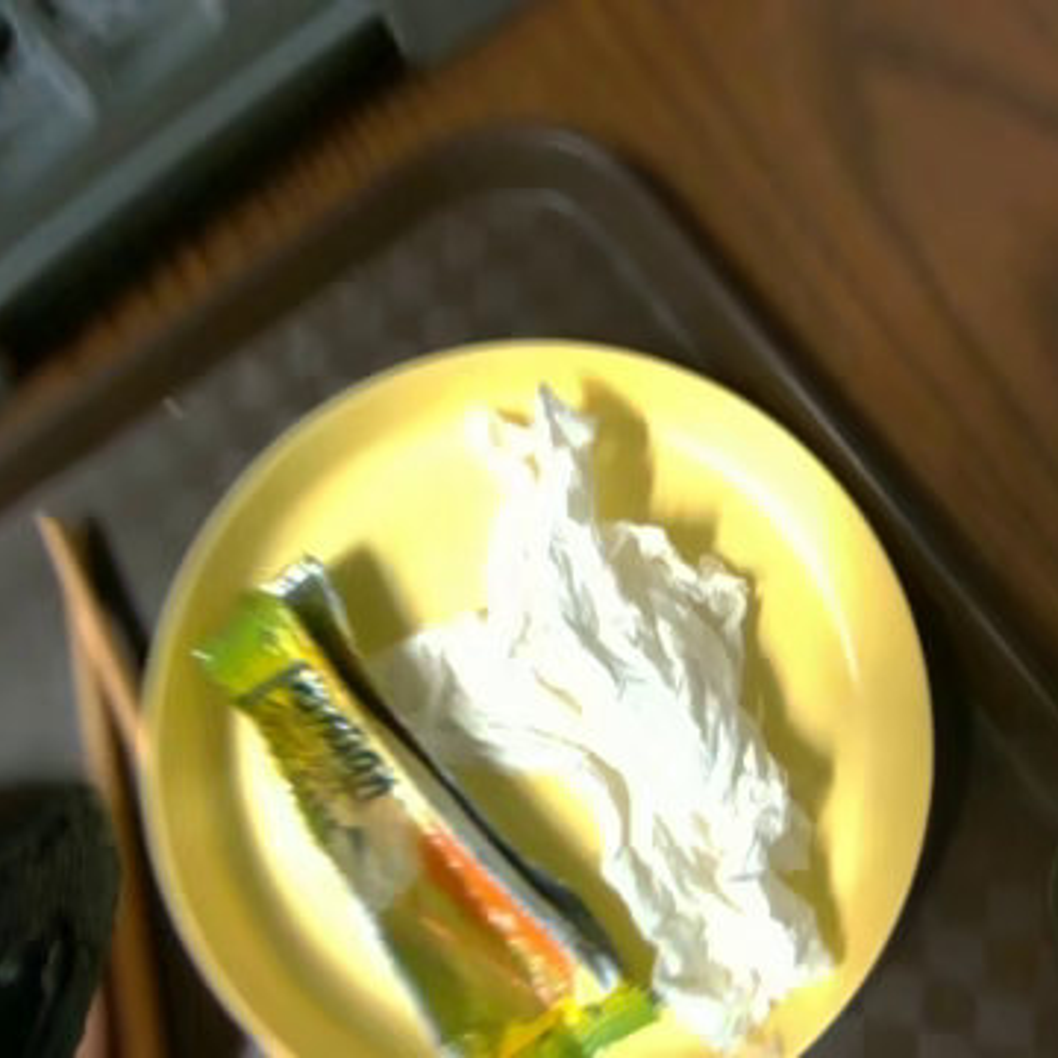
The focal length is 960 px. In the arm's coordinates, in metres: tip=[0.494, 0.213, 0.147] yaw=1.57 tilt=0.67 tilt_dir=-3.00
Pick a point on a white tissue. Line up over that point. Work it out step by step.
White tissue: at (571, 686)
Where the gripper would land: (637, 805)
Gap right in the image ≈ -0.015 m
Gap up in the image ≈ 0.027 m
Image right, in the arm's axes = (cos(yaw), sin(yaw)) = (cos(1.57), sin(1.57)) = (0.001, 1.000)
Image up, in the arm's axes = (-sin(yaw), cos(yaw)) = (-1.000, 0.001)
Move = gap right × image right + gap up × image up = -0.015 × (0.001, 1.000) + 0.027 × (-1.000, 0.001) = (-0.027, -0.015) m
New position = tip + move = (0.494, 0.213) + (-0.027, -0.015) = (0.467, 0.198) m
Distance to move = √((-0.027)² + (-0.015)²) = 0.031 m
Lined up before the move (within 0.02 m)? 0.031 ≥ 0.02, so no
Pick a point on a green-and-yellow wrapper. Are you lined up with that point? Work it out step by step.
Green-and-yellow wrapper: at (501, 950)
Where the gripper would land: (637, 805)
Gap right in the image ≈ -0.033 m
Gap up in the image ≈ -0.034 m
Image right, in the arm's axes = (cos(yaw), sin(yaw)) = (cos(1.57), sin(1.57)) = (0.001, 1.000)
Image up, in the arm's axes = (-sin(yaw), cos(yaw)) = (-1.000, 0.001)
Move = gap right × image right + gap up × image up = -0.033 × (0.001, 1.000) + (-0.034) × (-1.000, 0.001) = (0.034, -0.033) m
New position = tip + move = (0.494, 0.213) + (0.034, -0.033) = (0.528, 0.180) m
Distance to move = √(0.034² + (-0.033)²) = 0.047 m
Lined up (within 0.02 m)? 0.047 ≥ 0.02, so no
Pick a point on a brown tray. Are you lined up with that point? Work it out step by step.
Brown tray: at (512, 239)
Where the gripper would land: (637, 805)
Gap right in the image ≈ -0.034 m
Gap up in the image ≈ 0.154 m
Image right, in the arm's axes = (cos(yaw), sin(yaw)) = (cos(1.57), sin(1.57)) = (0.001, 1.000)
Image up, in the arm's axes = (-sin(yaw), cos(yaw)) = (-1.000, 0.001)
Move = gap right × image right + gap up × image up = -0.034 × (0.001, 1.000) + 0.154 × (-1.000, 0.001) = (-0.154, -0.034) m
New position = tip + move = (0.494, 0.213) + (-0.154, -0.034) = (0.340, 0.179) m
Distance to move = √((-0.154)² + (-0.034)²) = 0.158 m
Lined up (within 0.02 m)? 0.158 ≥ 0.02, so no
